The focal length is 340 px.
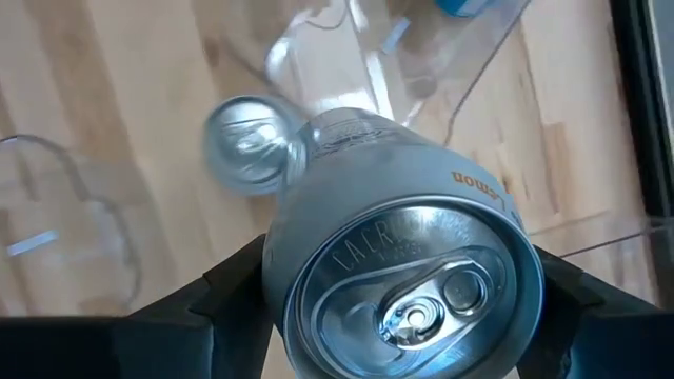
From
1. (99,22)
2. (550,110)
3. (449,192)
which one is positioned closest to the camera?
(449,192)

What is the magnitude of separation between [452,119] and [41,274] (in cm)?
41.8

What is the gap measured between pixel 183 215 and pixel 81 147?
10.9 centimetres

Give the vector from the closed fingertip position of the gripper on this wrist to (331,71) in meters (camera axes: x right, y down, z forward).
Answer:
(-0.020, -0.134, 0.217)

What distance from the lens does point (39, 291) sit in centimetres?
31.3

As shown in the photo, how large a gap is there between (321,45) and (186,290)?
0.302m

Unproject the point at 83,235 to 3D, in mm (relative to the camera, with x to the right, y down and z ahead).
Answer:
(-239, 41, 313)

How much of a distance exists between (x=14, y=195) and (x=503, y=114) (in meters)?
0.472

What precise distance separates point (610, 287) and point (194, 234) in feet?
1.054

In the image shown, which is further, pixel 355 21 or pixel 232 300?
pixel 355 21

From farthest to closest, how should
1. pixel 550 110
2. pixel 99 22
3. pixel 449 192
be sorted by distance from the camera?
1. pixel 550 110
2. pixel 99 22
3. pixel 449 192

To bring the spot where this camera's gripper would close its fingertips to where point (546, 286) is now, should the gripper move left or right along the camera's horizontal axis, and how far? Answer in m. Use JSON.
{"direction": "right", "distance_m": 0.034}

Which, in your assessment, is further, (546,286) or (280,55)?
(280,55)

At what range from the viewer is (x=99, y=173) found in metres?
0.311

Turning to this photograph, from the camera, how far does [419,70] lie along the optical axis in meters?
0.335

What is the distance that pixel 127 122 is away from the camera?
0.311 meters

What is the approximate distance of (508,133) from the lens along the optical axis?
349 mm

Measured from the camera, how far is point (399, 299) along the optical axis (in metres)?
0.064

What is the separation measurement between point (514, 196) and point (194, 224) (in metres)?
0.324

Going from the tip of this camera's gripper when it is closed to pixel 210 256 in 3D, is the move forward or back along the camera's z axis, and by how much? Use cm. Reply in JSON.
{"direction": "forward", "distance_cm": 21.7}

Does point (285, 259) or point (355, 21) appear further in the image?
point (355, 21)

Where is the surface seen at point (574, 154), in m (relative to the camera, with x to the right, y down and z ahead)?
(0.248, -0.039, 0.358)

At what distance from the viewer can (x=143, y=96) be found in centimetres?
31.1

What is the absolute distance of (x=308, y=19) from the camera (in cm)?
32.1

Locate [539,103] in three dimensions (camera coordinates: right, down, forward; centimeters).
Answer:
(20.6, -9.1, 35.0)

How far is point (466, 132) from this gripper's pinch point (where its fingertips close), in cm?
27.4

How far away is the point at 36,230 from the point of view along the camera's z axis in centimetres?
30.9
